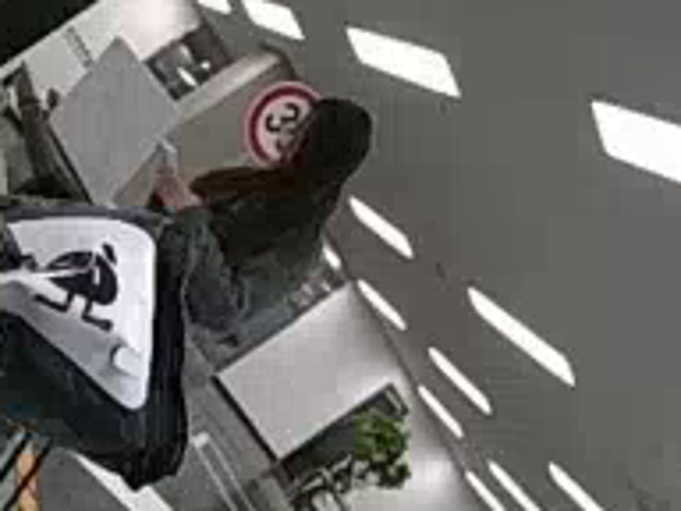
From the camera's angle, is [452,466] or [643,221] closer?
[643,221]

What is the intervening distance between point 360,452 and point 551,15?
635.7 centimetres

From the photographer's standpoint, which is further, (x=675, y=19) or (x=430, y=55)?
(x=430, y=55)

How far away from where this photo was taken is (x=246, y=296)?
172.6cm

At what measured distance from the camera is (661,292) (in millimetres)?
3647

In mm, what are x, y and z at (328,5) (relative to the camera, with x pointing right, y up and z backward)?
(-98, 1618, -5075)

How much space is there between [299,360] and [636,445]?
4.548 m

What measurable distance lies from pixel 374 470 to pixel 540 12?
252.09 inches

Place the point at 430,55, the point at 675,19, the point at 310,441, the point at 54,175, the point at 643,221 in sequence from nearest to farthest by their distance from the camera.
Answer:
the point at 54,175, the point at 675,19, the point at 643,221, the point at 430,55, the point at 310,441

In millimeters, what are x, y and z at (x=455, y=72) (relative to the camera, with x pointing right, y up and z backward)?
(580, 943, -4114)

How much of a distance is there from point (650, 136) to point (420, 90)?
182.0cm

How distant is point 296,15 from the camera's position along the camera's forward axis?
225.56 inches

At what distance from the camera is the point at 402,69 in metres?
4.625

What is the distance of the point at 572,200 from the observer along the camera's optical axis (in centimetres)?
385.3

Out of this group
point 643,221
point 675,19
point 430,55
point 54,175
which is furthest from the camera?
point 430,55

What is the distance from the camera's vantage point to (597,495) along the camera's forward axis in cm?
593.3

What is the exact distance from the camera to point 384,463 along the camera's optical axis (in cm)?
866.9

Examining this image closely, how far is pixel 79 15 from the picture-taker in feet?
24.444

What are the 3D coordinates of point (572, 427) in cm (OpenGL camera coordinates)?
(162.6, -122.7, -561.1)

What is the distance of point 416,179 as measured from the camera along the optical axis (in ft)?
18.135

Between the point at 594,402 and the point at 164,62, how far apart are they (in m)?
5.194

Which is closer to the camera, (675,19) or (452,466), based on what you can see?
(675,19)

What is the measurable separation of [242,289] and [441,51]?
275.7 cm
